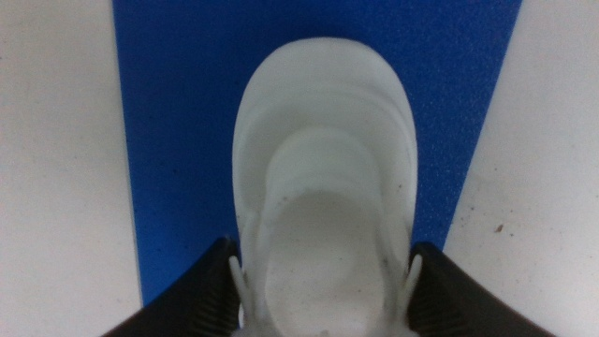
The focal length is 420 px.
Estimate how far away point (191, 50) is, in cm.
12.6
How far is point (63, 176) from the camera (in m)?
0.148
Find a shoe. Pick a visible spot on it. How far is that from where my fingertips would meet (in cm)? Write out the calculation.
Where the fingertips would meet: at (323, 280), depth ≈ 11.9 cm
Shoe: at (325, 164), depth ≈ 11.8 cm
Forward = object depth − fingertip depth = 11.8 − 11.9 = -0.1 cm
Right of the fingertips ≈ 0.1 cm
Down from the fingertips ≈ -3.2 cm
Straight-line distance = √(forward² + right² + down²) = √((-0.1)² + 0.1² + (-3.2)²) = 3.2 cm
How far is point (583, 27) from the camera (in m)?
0.117
